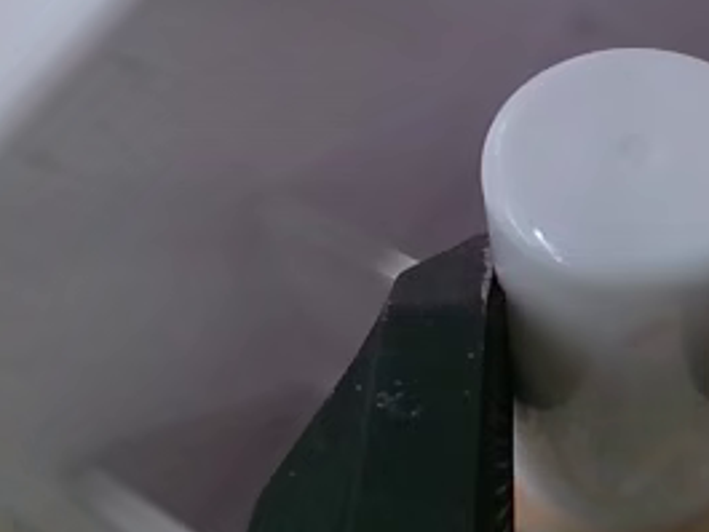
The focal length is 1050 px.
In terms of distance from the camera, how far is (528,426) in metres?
0.094

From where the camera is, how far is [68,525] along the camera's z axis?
0.190 meters

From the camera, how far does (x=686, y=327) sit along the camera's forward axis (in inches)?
3.08

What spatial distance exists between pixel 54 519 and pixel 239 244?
0.054 m

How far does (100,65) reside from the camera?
14.6 cm

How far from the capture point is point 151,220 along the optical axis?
16.5 cm

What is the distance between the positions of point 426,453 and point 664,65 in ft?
0.132

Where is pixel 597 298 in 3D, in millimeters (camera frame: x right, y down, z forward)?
(18, 2, 76)

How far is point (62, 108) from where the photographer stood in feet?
0.472

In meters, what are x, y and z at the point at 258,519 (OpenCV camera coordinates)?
(-0.006, 0.015, 0.067)

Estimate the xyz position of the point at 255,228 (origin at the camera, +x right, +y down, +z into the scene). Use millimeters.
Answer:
(-17, -7, 186)

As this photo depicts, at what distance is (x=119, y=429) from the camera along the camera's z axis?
181 millimetres

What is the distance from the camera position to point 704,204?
76 mm

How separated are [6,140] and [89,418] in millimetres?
53

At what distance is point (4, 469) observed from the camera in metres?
0.168
